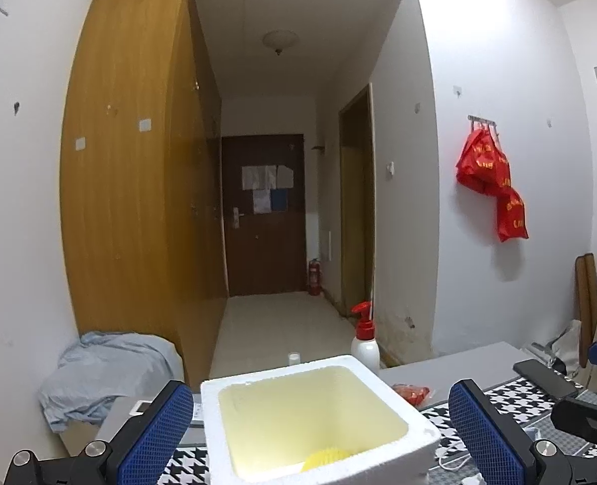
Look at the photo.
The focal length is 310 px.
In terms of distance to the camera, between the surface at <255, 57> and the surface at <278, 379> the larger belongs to the surface at <255, 57>.
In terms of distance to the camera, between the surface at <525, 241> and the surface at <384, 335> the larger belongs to the surface at <384, 335>.
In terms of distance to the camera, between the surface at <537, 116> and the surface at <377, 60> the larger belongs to the surface at <377, 60>.
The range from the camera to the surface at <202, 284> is 7.1ft.
